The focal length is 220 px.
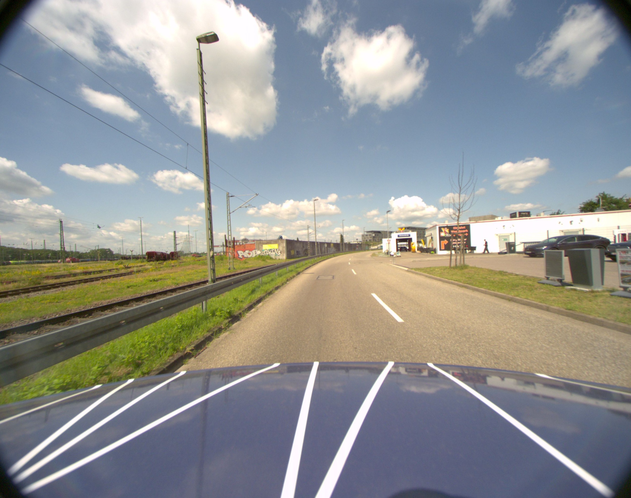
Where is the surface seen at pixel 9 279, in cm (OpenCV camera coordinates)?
(-3048, 274, 2199)

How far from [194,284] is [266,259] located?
77.7ft

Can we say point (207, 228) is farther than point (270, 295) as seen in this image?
Yes

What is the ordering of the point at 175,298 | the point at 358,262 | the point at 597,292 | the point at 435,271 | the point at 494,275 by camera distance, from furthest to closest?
the point at 358,262, the point at 435,271, the point at 494,275, the point at 175,298, the point at 597,292

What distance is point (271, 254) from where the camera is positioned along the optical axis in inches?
1713

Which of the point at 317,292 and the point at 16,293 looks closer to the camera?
the point at 317,292

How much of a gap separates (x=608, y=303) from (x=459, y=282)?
4.33 m

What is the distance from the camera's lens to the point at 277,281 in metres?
10.1

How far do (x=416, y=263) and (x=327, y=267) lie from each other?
27.6 ft

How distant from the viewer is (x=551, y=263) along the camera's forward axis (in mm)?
7348

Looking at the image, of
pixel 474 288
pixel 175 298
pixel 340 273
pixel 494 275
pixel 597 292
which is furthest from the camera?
pixel 340 273

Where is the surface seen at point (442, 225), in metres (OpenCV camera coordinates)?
(18.30, -3.75, 32.10)

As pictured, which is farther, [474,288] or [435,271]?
[435,271]

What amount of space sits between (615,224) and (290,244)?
45.1 meters

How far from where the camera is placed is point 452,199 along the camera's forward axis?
1202 centimetres

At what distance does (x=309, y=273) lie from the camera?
618 inches

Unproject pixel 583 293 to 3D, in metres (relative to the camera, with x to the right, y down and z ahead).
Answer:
(7.40, 1.17, 6.14)

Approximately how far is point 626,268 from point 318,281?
9.97m

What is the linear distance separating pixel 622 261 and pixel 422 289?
4.92 m

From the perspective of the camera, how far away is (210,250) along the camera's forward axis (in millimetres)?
8913

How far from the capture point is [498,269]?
43.8ft

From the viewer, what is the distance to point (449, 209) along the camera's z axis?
35.4 ft

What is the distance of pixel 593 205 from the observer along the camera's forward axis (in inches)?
2077
